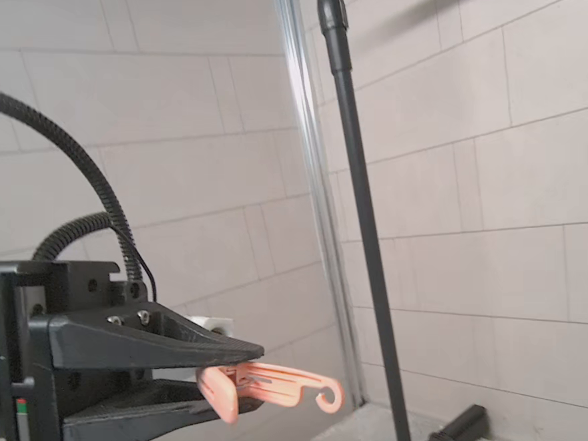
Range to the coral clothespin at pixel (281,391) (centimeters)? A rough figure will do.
19 centimeters
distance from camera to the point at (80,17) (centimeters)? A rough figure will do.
74 centimeters
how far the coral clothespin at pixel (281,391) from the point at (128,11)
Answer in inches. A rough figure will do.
28 inches
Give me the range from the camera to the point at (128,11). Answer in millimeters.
779 millimeters
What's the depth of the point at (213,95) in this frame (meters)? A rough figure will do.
0.84 meters
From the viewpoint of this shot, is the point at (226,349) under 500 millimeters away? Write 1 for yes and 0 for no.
1
